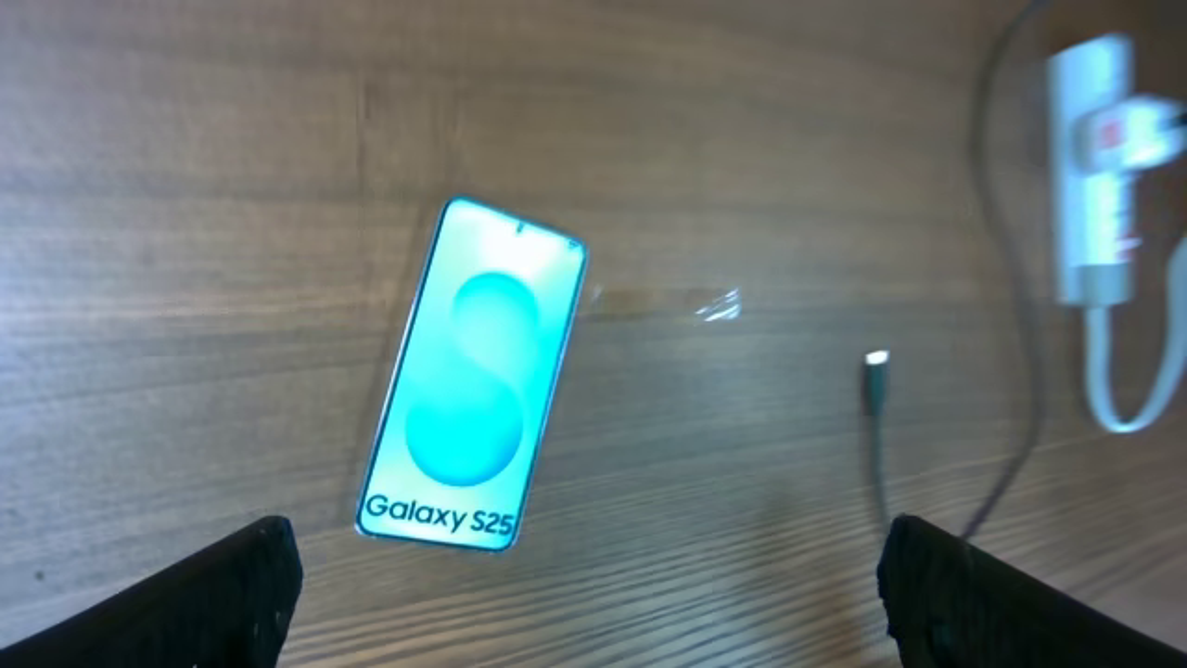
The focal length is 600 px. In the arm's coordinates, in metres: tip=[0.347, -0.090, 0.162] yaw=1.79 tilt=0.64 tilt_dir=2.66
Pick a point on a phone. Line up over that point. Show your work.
Phone: at (472, 388)
Spot straight below the gripper: (414, 421)
Error right in the picture ~ 0.023 m
Error up in the picture ~ 0.013 m
Picture right, in the arm's axes = (cos(yaw), sin(yaw)) = (cos(1.79), sin(1.79)) = (-0.217, 0.976)
Picture up, in the arm's axes = (-sin(yaw), cos(yaw)) = (-0.976, -0.217)
Move = error right * picture right + error up * picture up = 0.023 * (-0.217, 0.976) + 0.013 * (-0.976, -0.217) = (-0.018, 0.020) m
Target = tip + move = (0.347, -0.090) + (-0.018, 0.020) = (0.329, -0.070) m
Distance to move = sqrt((-0.018)**2 + 0.020**2) = 0.027 m
Already lined up (within 0.02 m)? 0.027 >= 0.02, so no
